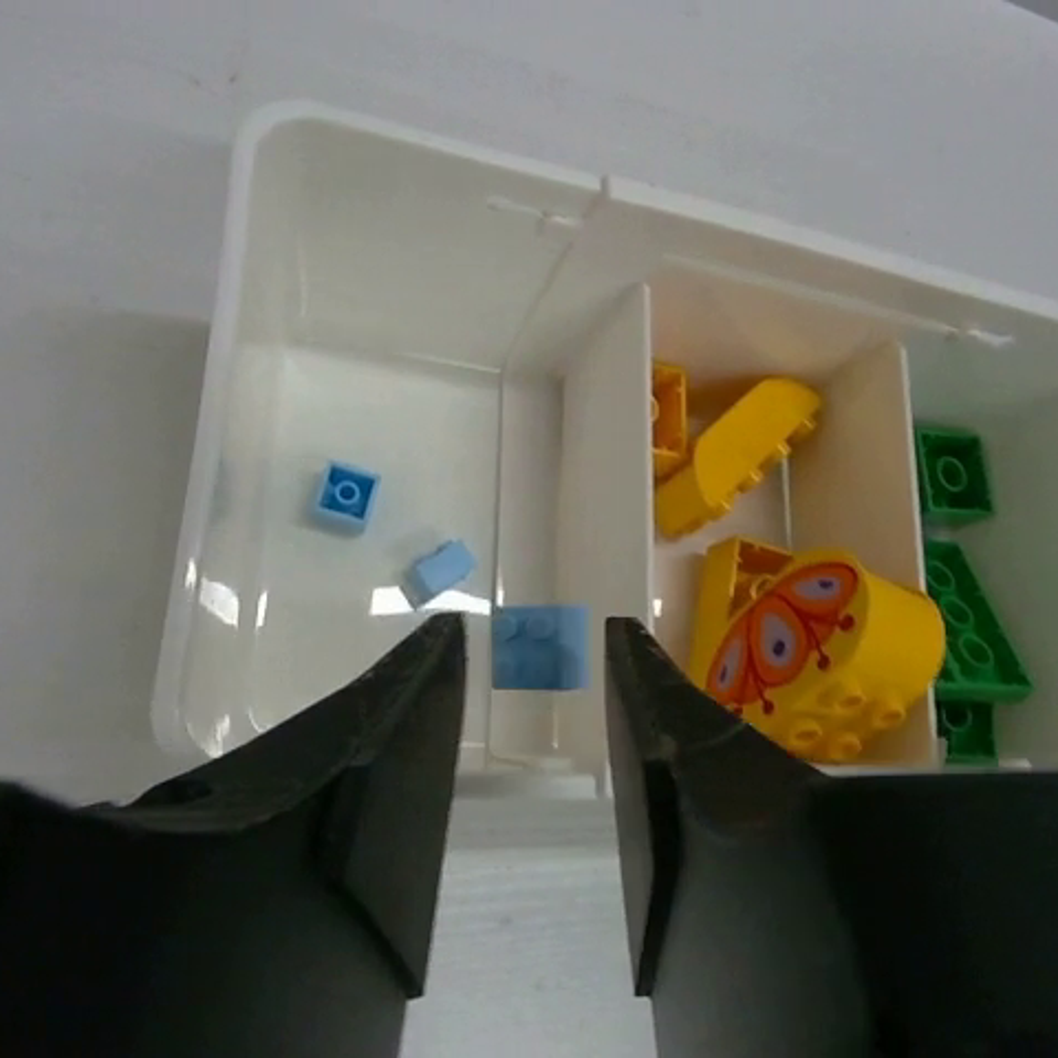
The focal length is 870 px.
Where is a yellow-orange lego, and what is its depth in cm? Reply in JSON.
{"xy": [748, 439], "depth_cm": 27.2}
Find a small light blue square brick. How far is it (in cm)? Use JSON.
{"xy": [446, 567], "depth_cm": 25.6}
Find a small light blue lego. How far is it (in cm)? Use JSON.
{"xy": [342, 505], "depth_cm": 25.1}
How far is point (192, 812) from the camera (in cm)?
6.6
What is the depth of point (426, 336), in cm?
26.0
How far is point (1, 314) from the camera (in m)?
0.235
